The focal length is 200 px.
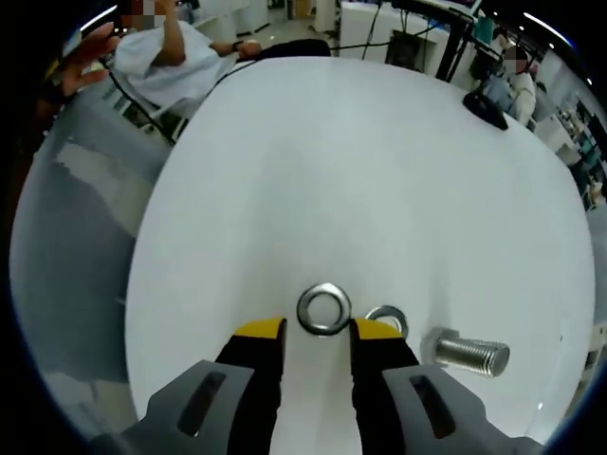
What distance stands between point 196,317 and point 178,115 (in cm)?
70.2

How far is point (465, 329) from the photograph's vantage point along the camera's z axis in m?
0.111

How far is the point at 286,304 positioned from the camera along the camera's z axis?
125mm

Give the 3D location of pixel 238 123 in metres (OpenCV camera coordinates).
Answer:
(-0.078, -0.119, 0.189)

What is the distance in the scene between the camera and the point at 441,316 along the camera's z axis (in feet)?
0.383

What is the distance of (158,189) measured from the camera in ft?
0.539

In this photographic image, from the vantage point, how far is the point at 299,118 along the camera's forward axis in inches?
7.33

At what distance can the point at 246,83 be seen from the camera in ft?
0.737

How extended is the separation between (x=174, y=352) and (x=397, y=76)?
447 millimetres

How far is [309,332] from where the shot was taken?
11.8cm

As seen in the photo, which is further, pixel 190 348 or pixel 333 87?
pixel 333 87

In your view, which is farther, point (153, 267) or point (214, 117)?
point (214, 117)

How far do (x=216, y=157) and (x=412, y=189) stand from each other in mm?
182

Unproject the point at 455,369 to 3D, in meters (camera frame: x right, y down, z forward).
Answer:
(0.116, 0.110, 0.099)

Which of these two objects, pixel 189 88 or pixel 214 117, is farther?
pixel 189 88

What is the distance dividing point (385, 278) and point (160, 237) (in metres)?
0.188

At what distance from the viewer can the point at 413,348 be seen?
0.111m
